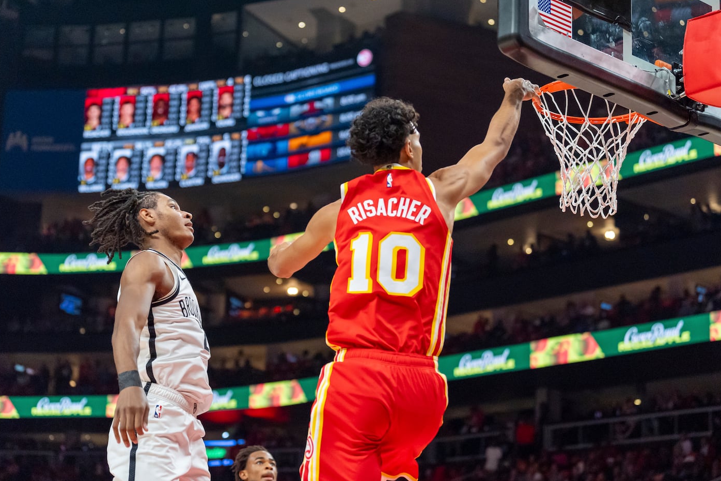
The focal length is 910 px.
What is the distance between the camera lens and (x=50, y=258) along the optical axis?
26.7 m

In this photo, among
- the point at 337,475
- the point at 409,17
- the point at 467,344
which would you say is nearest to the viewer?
the point at 337,475

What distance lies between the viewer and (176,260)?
164 inches

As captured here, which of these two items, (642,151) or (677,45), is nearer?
(677,45)

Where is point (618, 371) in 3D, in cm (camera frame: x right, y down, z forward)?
(556, 281, 1965)

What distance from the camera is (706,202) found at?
2159cm

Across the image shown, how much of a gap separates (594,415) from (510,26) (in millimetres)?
17603

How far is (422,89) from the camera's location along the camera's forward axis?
2516cm

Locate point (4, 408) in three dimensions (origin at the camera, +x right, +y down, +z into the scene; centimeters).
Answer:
(-964, 456, 2482)

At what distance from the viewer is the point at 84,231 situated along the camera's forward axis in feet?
90.8

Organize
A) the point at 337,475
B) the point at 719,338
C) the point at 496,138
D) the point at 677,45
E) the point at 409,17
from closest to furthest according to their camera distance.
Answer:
the point at 337,475, the point at 496,138, the point at 677,45, the point at 719,338, the point at 409,17

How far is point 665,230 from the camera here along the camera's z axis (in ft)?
64.6

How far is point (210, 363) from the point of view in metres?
26.5

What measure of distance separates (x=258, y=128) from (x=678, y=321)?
1320cm

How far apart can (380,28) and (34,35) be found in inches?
467

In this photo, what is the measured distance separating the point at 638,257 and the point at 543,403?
3892 mm

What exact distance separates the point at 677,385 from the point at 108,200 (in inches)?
721

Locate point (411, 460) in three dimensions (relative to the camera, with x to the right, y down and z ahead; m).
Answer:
(0.19, 0.80, 3.32)

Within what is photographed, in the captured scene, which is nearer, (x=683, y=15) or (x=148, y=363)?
(x=148, y=363)

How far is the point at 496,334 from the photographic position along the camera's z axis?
69.3ft

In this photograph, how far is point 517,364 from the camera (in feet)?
65.7

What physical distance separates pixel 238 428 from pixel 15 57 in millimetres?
14222

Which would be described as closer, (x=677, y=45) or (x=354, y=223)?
(x=354, y=223)
